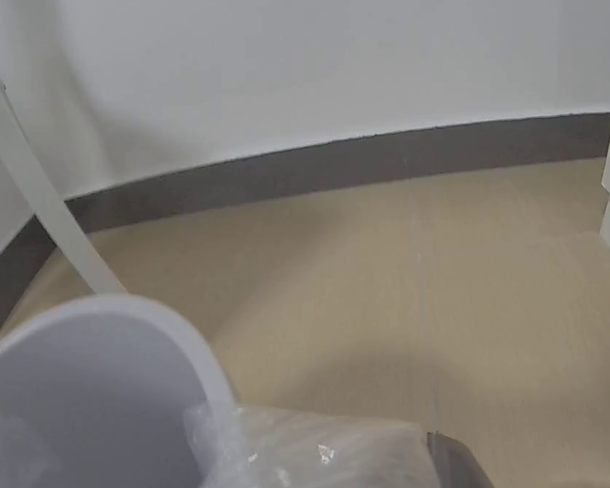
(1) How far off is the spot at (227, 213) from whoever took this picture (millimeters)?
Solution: 723
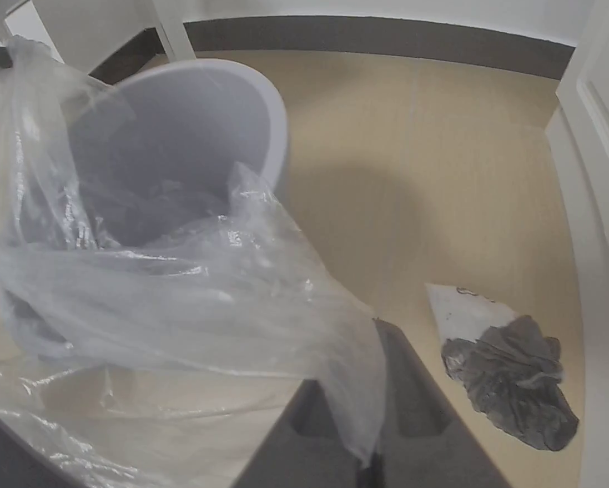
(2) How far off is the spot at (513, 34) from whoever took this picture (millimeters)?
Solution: 383
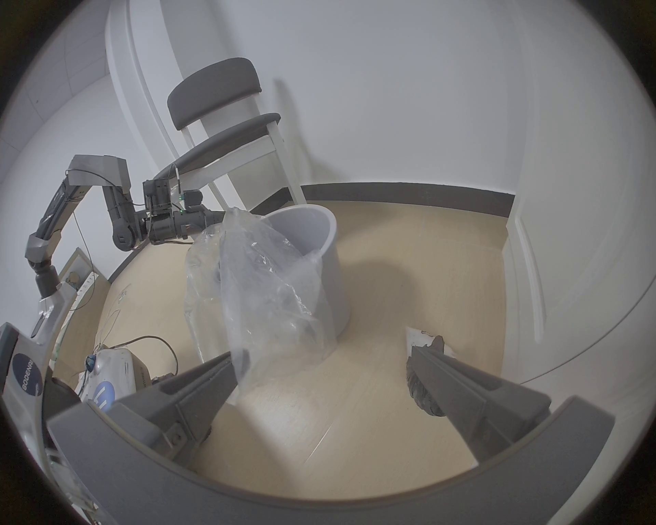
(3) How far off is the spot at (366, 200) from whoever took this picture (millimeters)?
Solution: 775
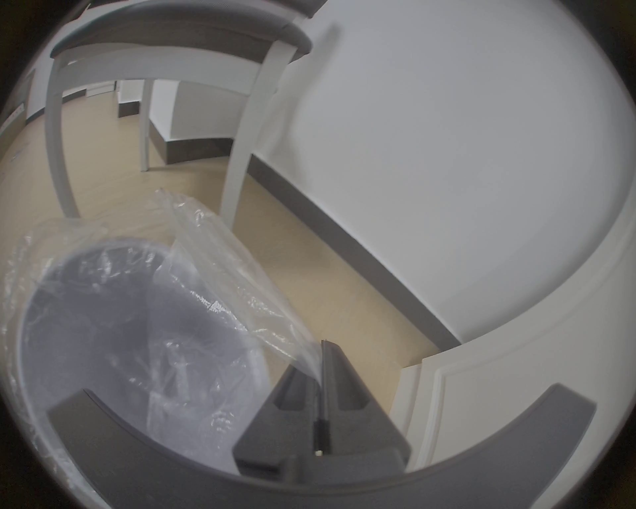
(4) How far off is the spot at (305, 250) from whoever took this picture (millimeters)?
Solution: 552
